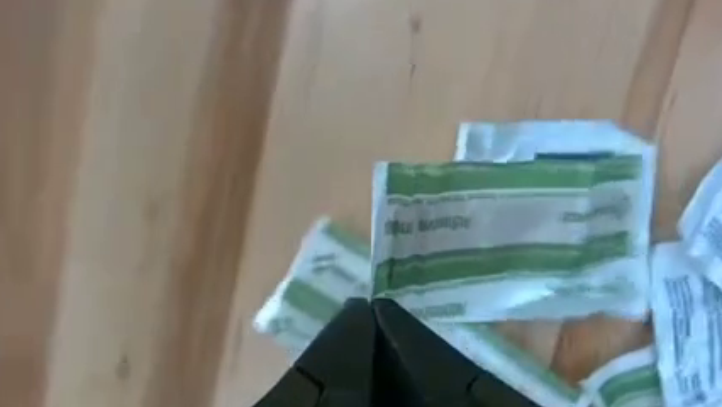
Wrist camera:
From where this photo was taken, how far away is the green-striped sachet at pixel (x=505, y=241) (m)?
0.143m

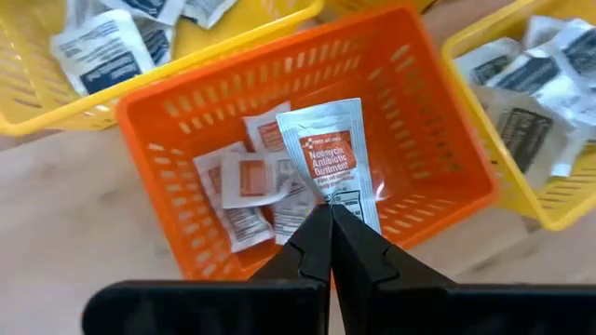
From where this photo was taken, how far away is the white sachet at pixel (x=325, y=154) (m)?
0.108m

